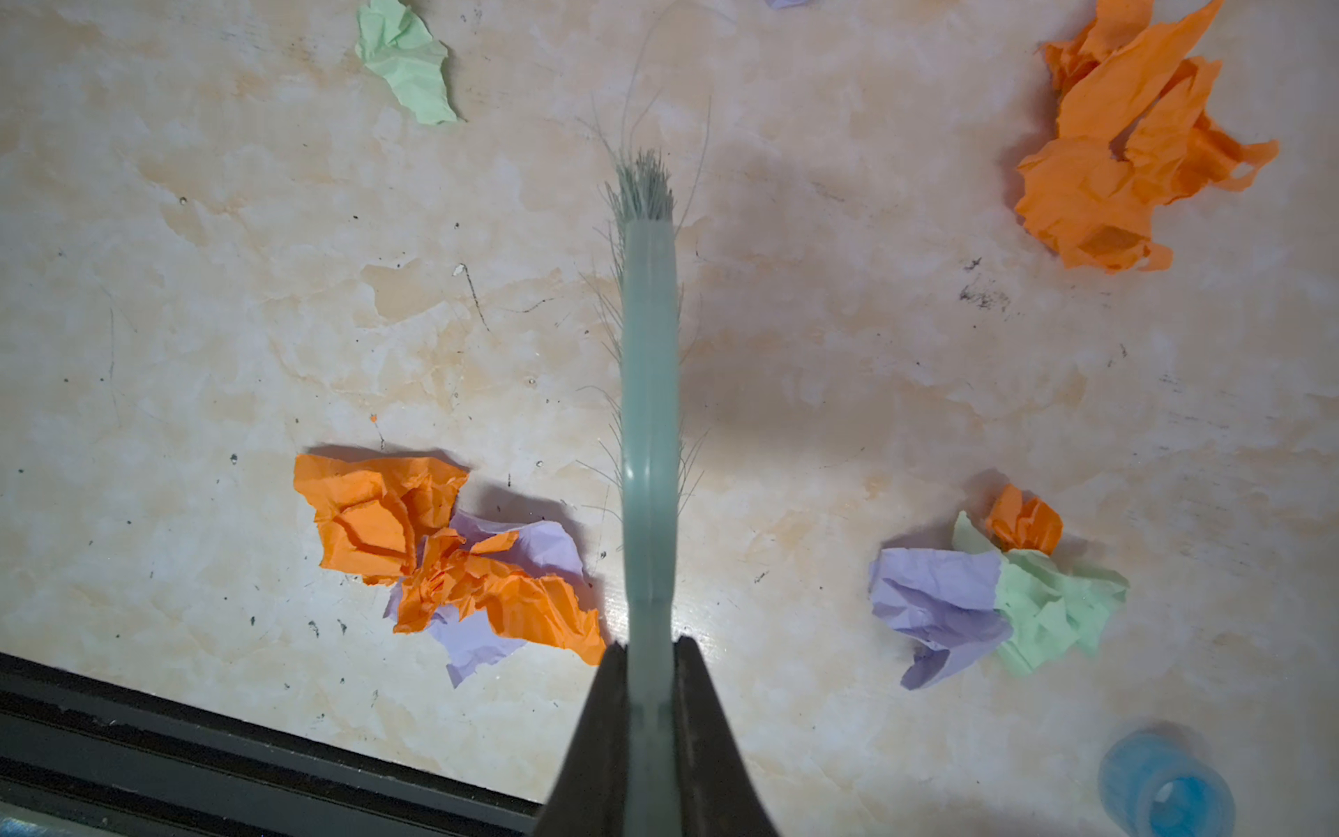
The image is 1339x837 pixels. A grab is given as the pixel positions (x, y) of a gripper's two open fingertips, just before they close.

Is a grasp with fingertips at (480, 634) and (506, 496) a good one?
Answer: Yes

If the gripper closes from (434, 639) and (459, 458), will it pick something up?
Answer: Yes

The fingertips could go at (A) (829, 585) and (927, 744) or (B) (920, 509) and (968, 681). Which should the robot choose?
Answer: B

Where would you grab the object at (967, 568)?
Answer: [[932, 520], [1021, 684]]

